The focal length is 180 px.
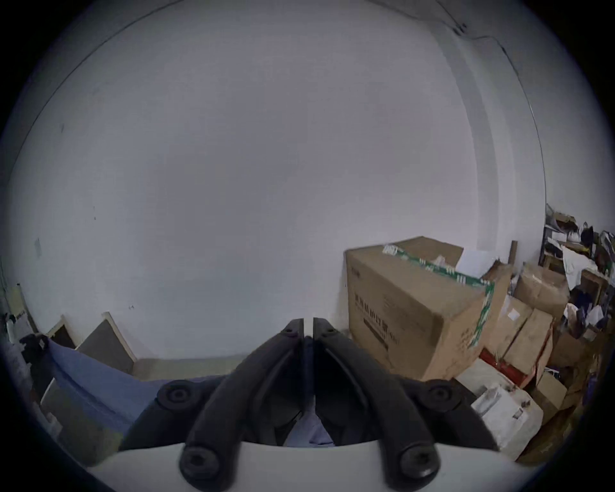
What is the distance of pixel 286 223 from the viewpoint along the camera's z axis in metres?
0.785

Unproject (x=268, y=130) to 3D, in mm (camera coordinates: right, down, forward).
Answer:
(-168, -496, 665)

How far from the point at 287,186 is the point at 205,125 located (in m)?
0.472

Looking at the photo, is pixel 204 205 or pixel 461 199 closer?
pixel 204 205

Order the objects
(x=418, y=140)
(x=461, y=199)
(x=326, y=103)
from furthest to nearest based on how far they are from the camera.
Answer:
(x=461, y=199)
(x=418, y=140)
(x=326, y=103)

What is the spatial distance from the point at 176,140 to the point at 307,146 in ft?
1.979

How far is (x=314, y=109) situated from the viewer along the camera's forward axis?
678 millimetres

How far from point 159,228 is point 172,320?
1.634 feet

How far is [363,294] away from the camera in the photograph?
76.8 centimetres

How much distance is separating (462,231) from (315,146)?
1.160 metres

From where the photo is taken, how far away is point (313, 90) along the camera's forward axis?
648 millimetres

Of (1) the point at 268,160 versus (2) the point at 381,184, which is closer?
(1) the point at 268,160

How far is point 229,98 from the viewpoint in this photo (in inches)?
22.96

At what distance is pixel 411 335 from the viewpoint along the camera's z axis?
0.454 m

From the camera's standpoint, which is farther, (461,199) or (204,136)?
(461,199)

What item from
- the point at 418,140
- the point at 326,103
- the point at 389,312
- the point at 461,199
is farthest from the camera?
the point at 461,199

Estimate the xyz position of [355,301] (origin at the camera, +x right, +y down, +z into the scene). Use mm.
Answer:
(242, 278, 865)

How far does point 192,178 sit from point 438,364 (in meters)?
1.138

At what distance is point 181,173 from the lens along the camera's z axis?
625mm

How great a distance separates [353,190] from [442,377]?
884 mm

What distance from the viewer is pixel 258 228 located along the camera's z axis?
0.763 meters

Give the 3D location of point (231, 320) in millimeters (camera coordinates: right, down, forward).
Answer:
(-388, 374, 825)

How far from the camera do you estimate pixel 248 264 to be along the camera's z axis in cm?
78.6
